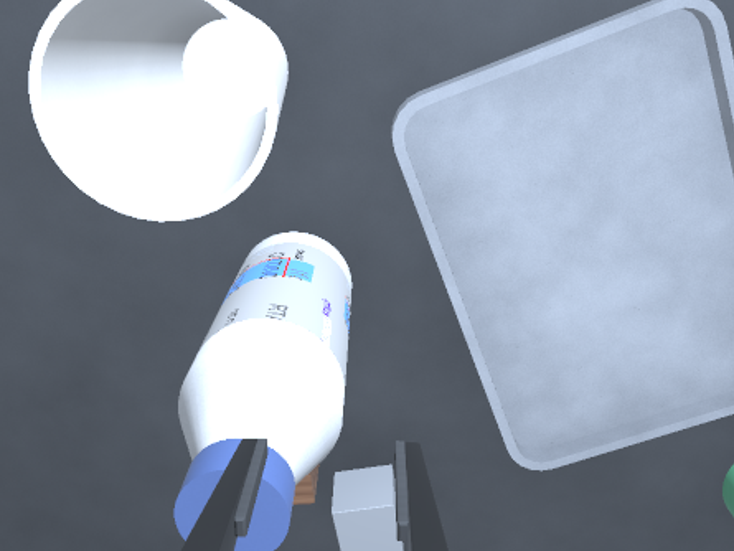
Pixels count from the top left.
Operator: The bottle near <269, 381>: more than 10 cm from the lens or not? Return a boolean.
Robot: true
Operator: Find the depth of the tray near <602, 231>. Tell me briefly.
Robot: Depth: 30.3 cm.
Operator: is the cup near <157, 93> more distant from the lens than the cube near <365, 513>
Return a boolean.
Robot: false
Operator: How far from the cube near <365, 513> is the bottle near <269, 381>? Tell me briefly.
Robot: About 15.9 cm.
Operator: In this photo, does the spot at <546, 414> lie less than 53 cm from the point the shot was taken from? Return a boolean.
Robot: true
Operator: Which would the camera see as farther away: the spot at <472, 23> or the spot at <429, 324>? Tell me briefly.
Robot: The spot at <429, 324> is more distant.
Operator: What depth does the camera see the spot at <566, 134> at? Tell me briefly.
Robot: Maybe 28.7 cm.
